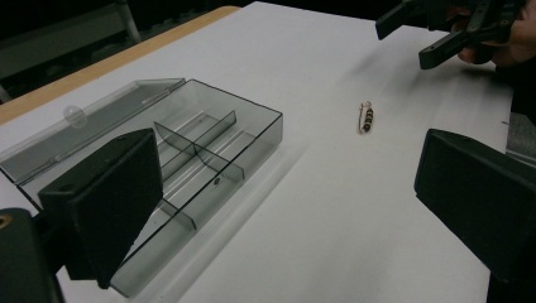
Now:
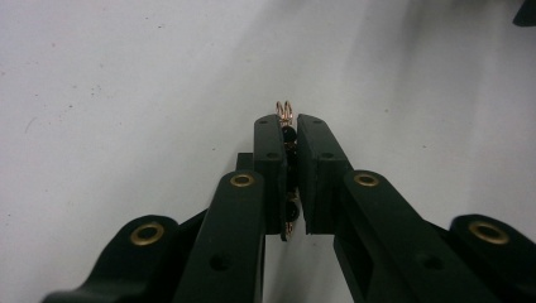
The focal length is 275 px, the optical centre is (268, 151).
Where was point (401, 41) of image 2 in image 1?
[408, 86]
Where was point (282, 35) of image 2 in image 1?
[356, 82]
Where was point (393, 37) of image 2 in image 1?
[404, 85]
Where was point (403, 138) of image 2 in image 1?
[405, 113]
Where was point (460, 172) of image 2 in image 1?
[428, 124]
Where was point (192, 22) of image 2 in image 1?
[319, 76]
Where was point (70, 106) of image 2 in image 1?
[276, 96]
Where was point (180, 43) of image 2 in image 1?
[315, 82]
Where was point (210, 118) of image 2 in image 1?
[328, 103]
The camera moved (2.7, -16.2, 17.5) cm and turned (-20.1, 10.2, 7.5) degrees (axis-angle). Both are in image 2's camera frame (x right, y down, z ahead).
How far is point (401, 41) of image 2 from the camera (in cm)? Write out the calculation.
Same point in image 1: (408, 86)
Lens distortion: small
Corrected for the turn = (408, 86) rotated by (20.1, -10.2, -7.5) degrees = (352, -38)
Disparity in y = -38 - 41 = -79 px
Pixels from centre = -38 - 151 = -189 px
Depth = (focal length * move down - pixels from centre * move ahead) / disparity = (275 * (-16.2) - (-189) * 17.5) / (-79) = (-4455 - (-3307.5)) / (-79) = -1147.5 / (-79) = 14.5 cm
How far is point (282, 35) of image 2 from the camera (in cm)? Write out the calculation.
Same point in image 1: (356, 82)
Lens distortion: small
Corrected for the turn = (356, 82) rotated by (20.1, -10.2, -7.5) degrees = (297, -40)
Disparity in y = -40 - 35 = -75 px
Pixels from centre = -40 - 151 = -191 px
Depth = (focal length * move down - pixels from centre * move ahead) / disparity = (275 * (-16.2) - (-191) * 17.5) / (-75) = (-4455 - (-3342.5)) / (-75) = -1112.5 / (-75) = 14.8 cm
